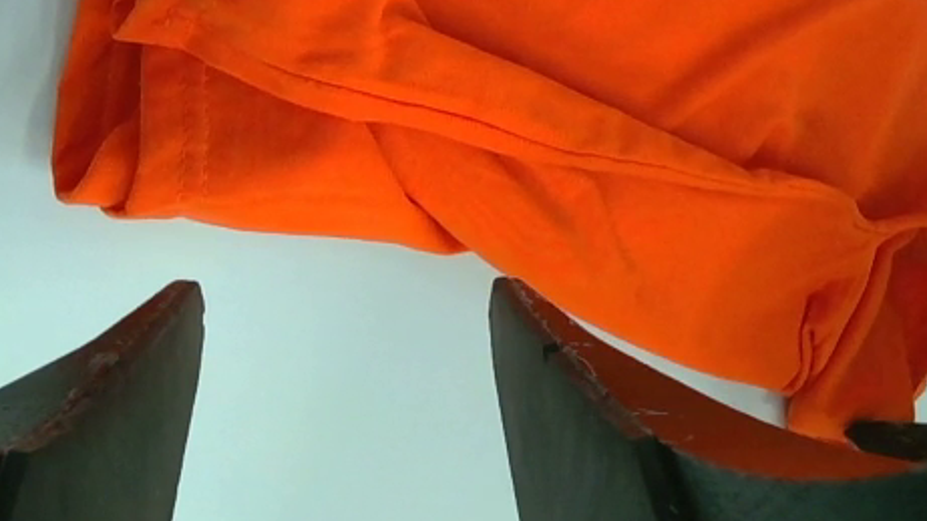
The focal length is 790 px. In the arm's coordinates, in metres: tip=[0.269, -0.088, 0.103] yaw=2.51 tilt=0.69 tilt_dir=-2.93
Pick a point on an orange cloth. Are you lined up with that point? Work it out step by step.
Orange cloth: pixel (598, 3)
Going straight down, the gripper lands at: (223, 187)
Offset right in the image ~ 0.151 m
Offset up in the image ~ 0.032 m
Image right, in the arm's axes = (cos(yaw), sin(yaw)) = (cos(2.51), sin(2.51)) = (-0.807, 0.590)
Image up, in the arm's axes = (-sin(yaw), cos(yaw)) = (-0.590, -0.807)
Move = offset right * image right + offset up * image up = 0.151 * (-0.807, 0.590) + 0.032 * (-0.590, -0.807) = (-0.141, 0.063) m
Target = tip + move = (0.269, -0.088) + (-0.141, 0.063) = (0.128, -0.025) m
Length of the move = sqrt((-0.141)**2 + 0.063**2) = 0.154 m
Lined up (within 0.02 m)? 0.154 >= 0.02, so no
